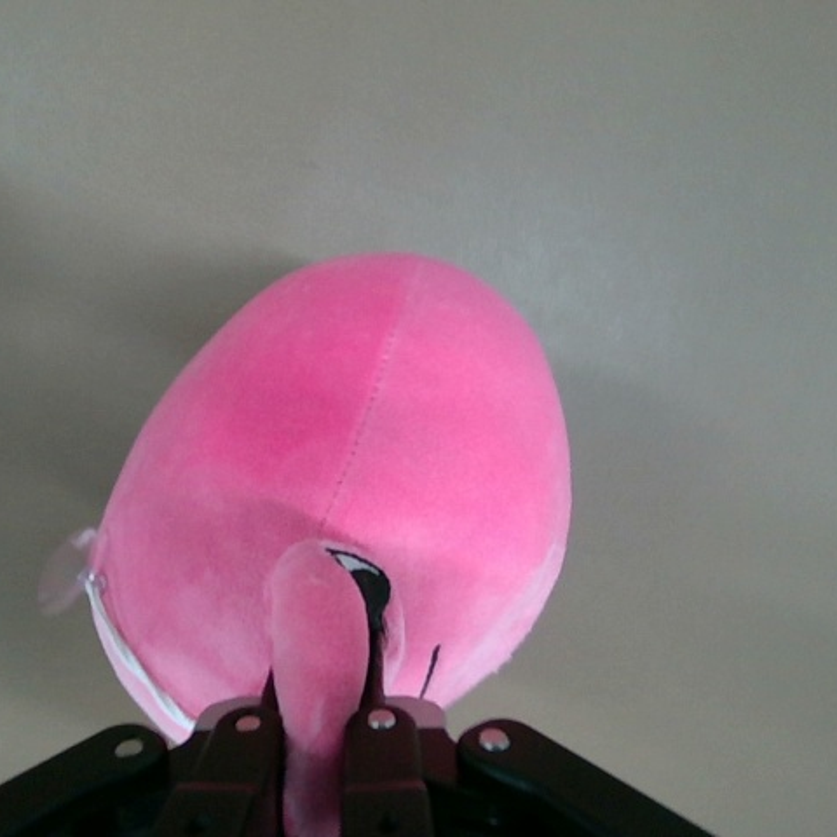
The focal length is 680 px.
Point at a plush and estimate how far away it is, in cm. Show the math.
Pixel: (368, 422)
Edge pixels: (185, 370), (491, 671)
Apparent size = sqrt((491 - 185)^2 + (671 - 370)^2) = 429 px
Real size: about 11.2 cm
Depth = focal length * real size / apparent size = 680 * 11.2 / 429 = 17.8 cm
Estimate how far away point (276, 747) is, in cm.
11.1
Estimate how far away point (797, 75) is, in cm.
35.5
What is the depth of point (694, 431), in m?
0.40
